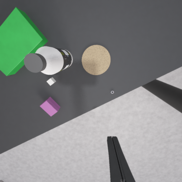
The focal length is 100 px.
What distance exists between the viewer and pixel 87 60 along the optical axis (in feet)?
1.008

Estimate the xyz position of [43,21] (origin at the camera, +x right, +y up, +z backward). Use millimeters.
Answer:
(-136, 199, -277)

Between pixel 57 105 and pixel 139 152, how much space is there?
1.935 metres

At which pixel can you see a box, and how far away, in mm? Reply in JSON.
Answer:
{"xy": [18, 41], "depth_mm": 265}

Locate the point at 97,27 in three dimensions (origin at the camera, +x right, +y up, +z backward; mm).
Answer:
(19, 182, -278)

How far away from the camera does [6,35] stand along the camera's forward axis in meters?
0.261

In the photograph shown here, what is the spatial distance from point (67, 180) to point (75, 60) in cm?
266.7

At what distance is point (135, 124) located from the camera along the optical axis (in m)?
1.494

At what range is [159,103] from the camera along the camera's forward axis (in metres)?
1.360

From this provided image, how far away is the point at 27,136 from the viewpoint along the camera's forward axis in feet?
1.419

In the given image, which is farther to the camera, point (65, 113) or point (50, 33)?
point (65, 113)

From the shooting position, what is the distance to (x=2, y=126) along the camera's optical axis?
416 millimetres

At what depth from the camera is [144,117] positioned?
1.448 meters

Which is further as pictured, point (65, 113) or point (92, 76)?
point (65, 113)

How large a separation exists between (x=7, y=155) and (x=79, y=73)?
2496 millimetres

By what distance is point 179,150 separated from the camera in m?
1.655

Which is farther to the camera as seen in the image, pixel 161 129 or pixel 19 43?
pixel 161 129

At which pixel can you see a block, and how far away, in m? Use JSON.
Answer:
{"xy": [51, 81], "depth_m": 0.320}

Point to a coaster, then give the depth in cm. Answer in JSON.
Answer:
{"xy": [96, 60], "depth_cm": 30.6}

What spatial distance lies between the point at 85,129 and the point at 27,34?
1516 millimetres

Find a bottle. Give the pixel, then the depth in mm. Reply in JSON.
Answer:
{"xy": [48, 60], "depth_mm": 174}
